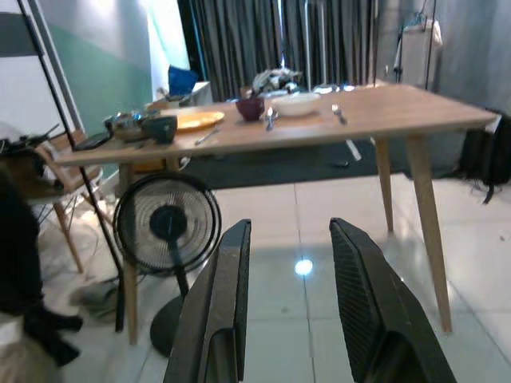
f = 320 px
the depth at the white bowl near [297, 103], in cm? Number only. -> 90.1
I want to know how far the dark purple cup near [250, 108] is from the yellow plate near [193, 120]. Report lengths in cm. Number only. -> 18.8
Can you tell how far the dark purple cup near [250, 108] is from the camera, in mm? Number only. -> 925
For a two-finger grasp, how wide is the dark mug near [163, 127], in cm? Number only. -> 8.7
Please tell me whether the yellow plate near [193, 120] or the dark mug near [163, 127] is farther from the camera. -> yellow plate
